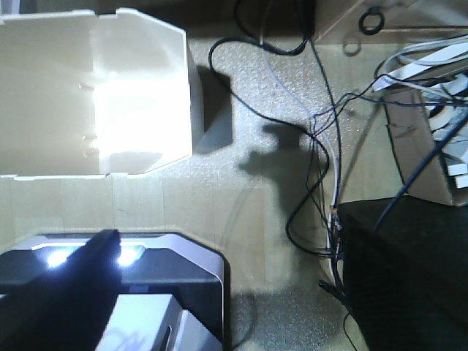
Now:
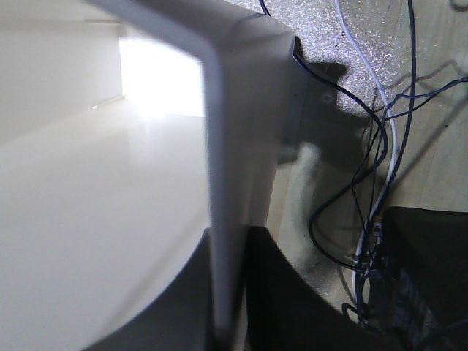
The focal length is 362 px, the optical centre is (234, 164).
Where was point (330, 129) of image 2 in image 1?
[284, 154]
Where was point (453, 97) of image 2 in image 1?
[364, 114]
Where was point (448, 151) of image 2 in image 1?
[372, 152]
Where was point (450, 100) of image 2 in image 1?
[363, 116]
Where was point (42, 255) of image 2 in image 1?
hidden
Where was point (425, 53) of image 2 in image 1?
[337, 87]
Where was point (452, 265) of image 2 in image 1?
[388, 228]
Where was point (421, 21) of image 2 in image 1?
[328, 67]
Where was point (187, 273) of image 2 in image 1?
on the gripper
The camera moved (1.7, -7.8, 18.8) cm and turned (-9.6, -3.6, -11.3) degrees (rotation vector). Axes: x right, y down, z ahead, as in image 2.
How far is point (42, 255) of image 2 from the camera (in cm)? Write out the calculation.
Same point in image 1: hidden, so can't triangulate
Depth by eye ≈ 25.7 cm
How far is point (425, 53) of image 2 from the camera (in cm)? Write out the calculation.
Same point in image 1: (337, 87)
Lens distortion: small
With the camera's turn undone = (337, 87) rotated by (9.6, 3.6, 11.3) degrees = (388, 45)
Shift in x = 388 − 425 = -37 px
Pixels from centre = 388 − 234 = 154 px
Depth = (focal length × move right − pixels from centre × move ahead) ÷ shift = (362 × 1.7 − 154 × 18.8) ÷ (-37) = (615.4 − 2895.2) ÷ (-37) = -2279.8 ÷ (-37) = 61.6 cm
